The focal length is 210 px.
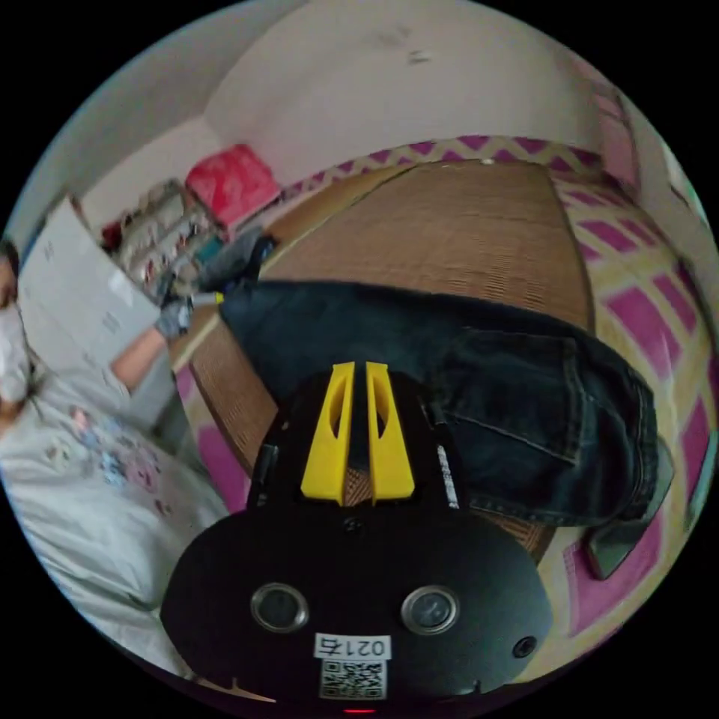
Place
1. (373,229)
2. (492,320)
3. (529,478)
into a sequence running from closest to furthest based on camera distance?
1. (529,478)
2. (492,320)
3. (373,229)

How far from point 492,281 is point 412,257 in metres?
0.230

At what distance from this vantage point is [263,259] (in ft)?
3.124

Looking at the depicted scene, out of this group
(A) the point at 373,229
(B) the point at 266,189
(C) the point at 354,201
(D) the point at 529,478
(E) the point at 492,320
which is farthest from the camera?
(B) the point at 266,189

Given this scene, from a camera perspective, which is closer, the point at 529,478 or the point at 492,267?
the point at 529,478

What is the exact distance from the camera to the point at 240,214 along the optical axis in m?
2.450

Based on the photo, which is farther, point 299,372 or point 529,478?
point 299,372

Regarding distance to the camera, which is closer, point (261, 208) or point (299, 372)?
point (299, 372)

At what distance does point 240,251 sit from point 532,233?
117.6 cm

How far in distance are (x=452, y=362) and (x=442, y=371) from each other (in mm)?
23

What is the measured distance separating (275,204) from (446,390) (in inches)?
156.04

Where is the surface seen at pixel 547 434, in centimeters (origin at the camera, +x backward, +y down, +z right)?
(-19.1, 8.4, 22.6)

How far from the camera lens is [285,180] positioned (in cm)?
245.3

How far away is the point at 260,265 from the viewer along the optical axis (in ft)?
3.018

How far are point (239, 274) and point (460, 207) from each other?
100.3cm

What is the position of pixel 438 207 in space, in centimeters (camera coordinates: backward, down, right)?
(-66.9, -62.0, 30.1)

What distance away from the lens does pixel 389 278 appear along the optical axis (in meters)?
0.501

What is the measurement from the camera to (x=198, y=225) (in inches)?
93.37

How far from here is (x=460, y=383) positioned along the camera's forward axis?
0.291 metres

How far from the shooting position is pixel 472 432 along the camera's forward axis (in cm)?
23.7

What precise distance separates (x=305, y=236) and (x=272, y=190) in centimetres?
289.5

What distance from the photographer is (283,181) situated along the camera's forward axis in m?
2.475

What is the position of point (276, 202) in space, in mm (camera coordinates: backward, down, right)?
(-2738, -2700, -1418)
